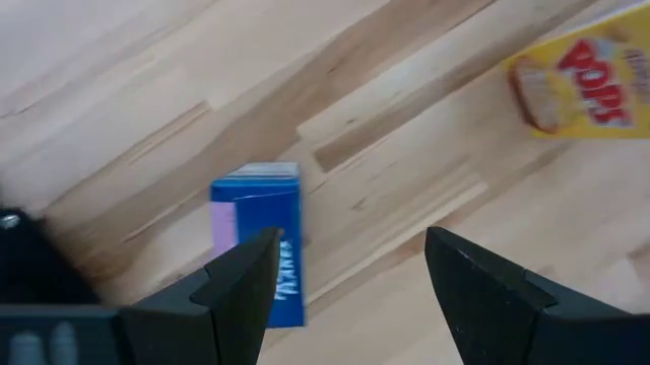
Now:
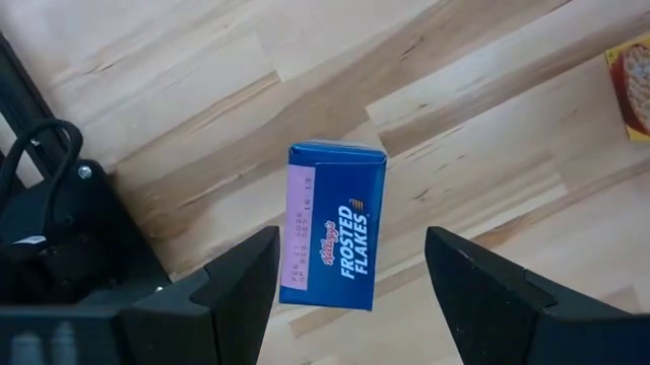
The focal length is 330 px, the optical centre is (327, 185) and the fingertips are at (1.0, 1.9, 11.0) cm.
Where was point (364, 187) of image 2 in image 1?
[283, 214]
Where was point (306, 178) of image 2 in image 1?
[228, 213]
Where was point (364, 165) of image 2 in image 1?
[280, 195]
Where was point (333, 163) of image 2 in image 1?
[251, 197]
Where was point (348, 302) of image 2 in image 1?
[284, 321]
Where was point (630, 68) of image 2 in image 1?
[521, 76]
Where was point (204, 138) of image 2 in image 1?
[138, 172]
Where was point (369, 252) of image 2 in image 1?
[297, 274]
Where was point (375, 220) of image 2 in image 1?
[298, 244]
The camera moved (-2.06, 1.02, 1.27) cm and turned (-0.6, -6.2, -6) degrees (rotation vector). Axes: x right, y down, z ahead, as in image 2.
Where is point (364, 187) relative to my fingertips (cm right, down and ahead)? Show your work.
Same point in image 1: (283, 214)
Lens distortion: small
Corrected for the turn = (283, 214) rotated by (0.6, 6.2, 6) degrees = (316, 207)
Disparity in x = 316 - 364 = -48 px
Pixels from centre = 316 - 327 = -11 px
Depth = (focal length * move right - pixels from centre * move ahead) / disparity = (330 * (-2.06) - (-11) * 1.27) / (-48) = (-679.8 - (-13.97)) / (-48) = -665.83 / (-48) = 13.9 cm
Right of the camera = (x - centre x) * depth / focal length = (364 - 327) * 13.9 / 330 = 1.6 cm
Down from the camera = (y - centre y) * depth / focal length = (187 - 185) * 13.9 / 330 = 0.1 cm
From the fingertips = (right, down, depth) - fingertips = (1.6, 0.1, 13.9) - (1.0, 1.9, 11.0) = (0.6, -1.8, 2.9) cm
Between the fingers? no
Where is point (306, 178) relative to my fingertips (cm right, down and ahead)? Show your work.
Same point in image 1: (228, 213)
Lens distortion: small
Corrected for the turn = (228, 213) rotated by (0.6, 6.2, 6) degrees = (264, 200)
Disparity in x = 264 - 306 = -42 px
Pixels from centre = 264 - 327 = -63 px
Depth = (focal length * move right - pixels from centre * move ahead) / disparity = (330 * (-2.06) - (-63) * 1.27) / (-42) = (-679.8 - (-80.01)) / (-42) = -599.79 / (-42) = 14.3 cm
Right of the camera = (x - centre x) * depth / focal length = (306 - 327) * 14.3 / 330 = -0.9 cm
Down from the camera = (y - centre y) * depth / focal length = (178 - 185) * 14.3 / 330 = -0.3 cm
From the fingertips = (right, down, depth) - fingertips = (-0.9, -0.3, 14.3) - (1.0, 1.9, 11.0) = (-1.9, -2.2, 3.3) cm
Between the fingers? no
